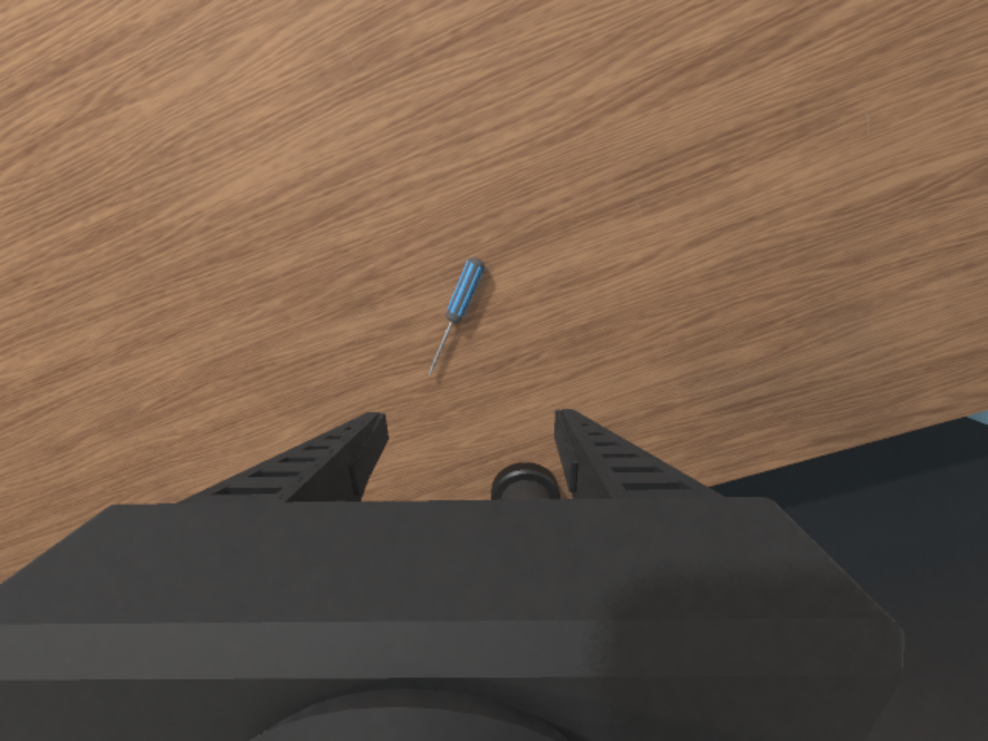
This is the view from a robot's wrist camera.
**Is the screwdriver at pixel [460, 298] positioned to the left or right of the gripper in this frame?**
left

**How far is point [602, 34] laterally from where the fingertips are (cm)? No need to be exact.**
10 right

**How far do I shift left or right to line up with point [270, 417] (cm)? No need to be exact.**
27 left

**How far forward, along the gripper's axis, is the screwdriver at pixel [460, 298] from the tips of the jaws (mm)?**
273

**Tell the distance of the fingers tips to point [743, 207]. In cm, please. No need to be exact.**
40

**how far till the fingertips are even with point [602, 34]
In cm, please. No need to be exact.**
30

